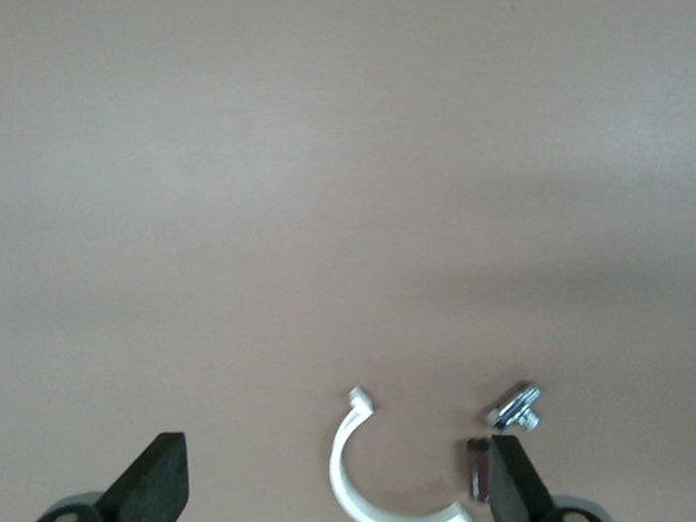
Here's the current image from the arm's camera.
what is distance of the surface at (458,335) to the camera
52.8 cm
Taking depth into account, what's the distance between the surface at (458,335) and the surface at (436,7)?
31.9 cm
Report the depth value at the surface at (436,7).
47.9 cm
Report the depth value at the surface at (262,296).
53.8 cm
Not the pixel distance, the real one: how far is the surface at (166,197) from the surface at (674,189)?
50.3 cm
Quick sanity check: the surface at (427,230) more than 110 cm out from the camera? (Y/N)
N
